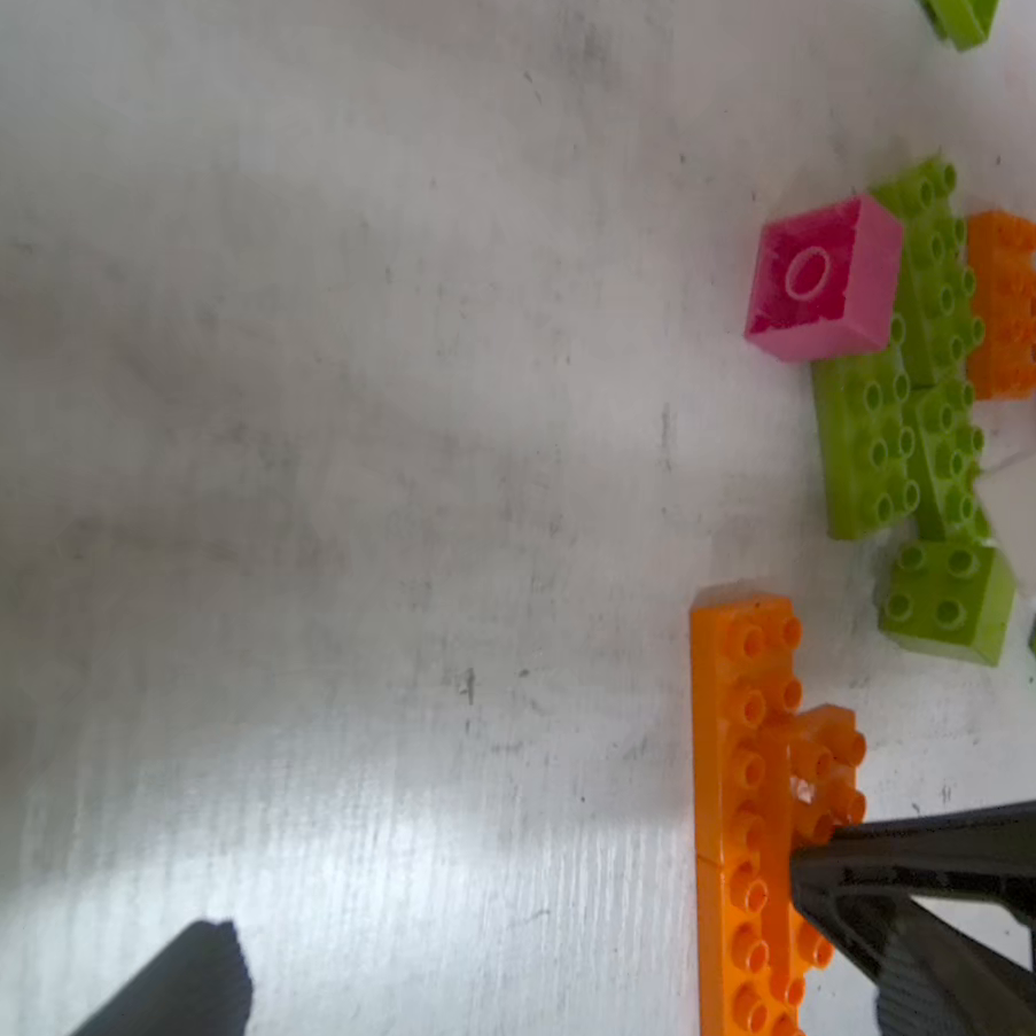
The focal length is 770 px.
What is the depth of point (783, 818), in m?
0.203
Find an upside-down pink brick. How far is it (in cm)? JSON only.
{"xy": [826, 285], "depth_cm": 19.3}
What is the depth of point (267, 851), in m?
0.138
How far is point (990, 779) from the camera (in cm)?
31.3
